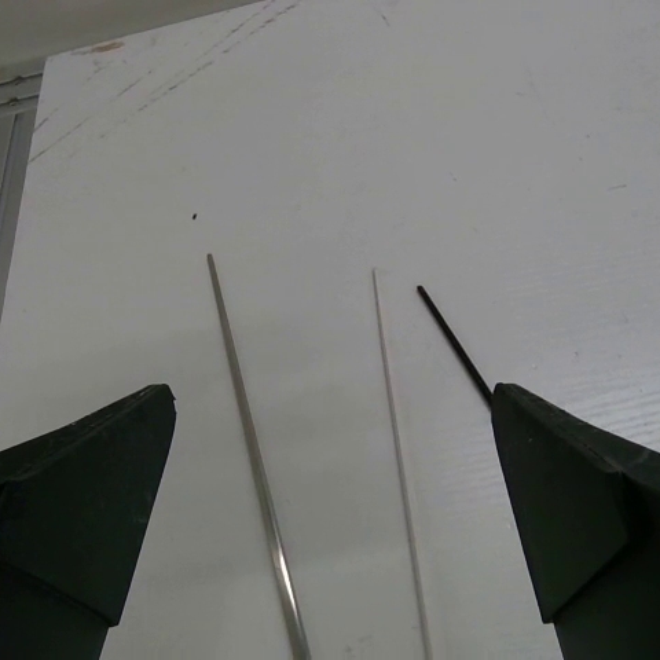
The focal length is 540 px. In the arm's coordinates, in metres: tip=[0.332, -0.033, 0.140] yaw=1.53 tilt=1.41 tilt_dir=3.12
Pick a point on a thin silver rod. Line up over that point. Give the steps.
Thin silver rod: at (264, 494)
Where the gripper would land: (378, 500)
Error right in the image ≈ -0.057 m
Error up in the image ≈ 0.005 m
Image right, in the arm's axes = (cos(yaw), sin(yaw)) = (cos(1.53), sin(1.53)) = (0.041, 0.999)
Image up, in the arm's axes = (-sin(yaw), cos(yaw)) = (-0.999, 0.041)
Move = error right × image right + error up × image up = -0.057 × (0.041, 0.999) + 0.005 × (-0.999, 0.041) = (-0.007, -0.057) m
Goal = tip + move = (0.332, -0.033) + (-0.007, -0.057) = (0.325, -0.090) m
Length of the move = √((-0.007)² + (-0.057)²) = 0.057 m
Lined up before the move (within 0.02 m)? 0.057 ≥ 0.02, so no
